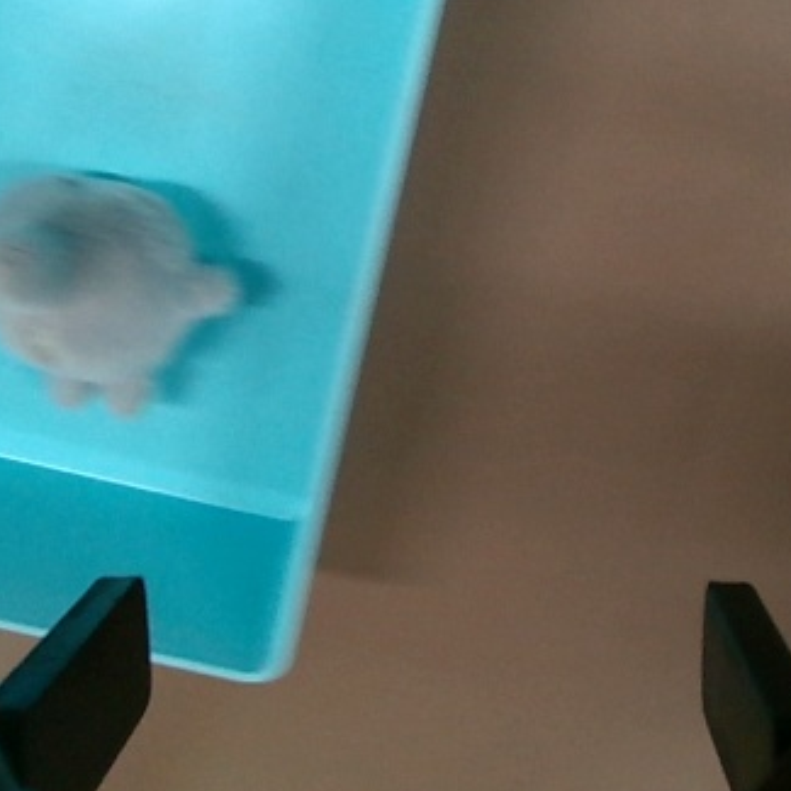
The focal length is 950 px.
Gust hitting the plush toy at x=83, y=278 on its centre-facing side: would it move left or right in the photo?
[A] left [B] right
[A]
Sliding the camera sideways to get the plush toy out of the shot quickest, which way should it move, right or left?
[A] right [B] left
[A]
